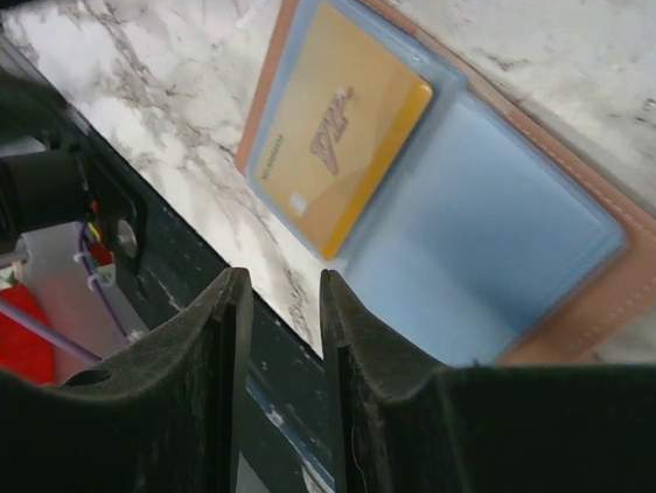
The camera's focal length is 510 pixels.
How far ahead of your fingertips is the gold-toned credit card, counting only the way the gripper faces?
6.1 centimeters
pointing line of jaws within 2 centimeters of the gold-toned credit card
no
